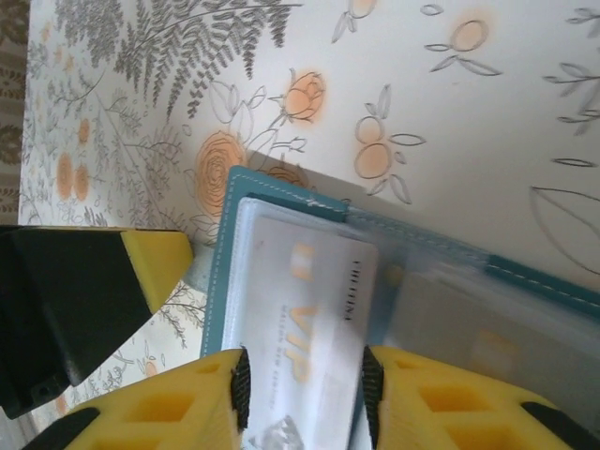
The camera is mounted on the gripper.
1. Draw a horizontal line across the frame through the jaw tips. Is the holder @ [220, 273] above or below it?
above
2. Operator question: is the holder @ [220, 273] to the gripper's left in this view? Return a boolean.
true
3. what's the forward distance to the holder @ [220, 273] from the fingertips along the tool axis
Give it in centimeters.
about 6.1 cm
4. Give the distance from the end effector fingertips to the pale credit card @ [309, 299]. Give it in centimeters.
about 2.7 cm
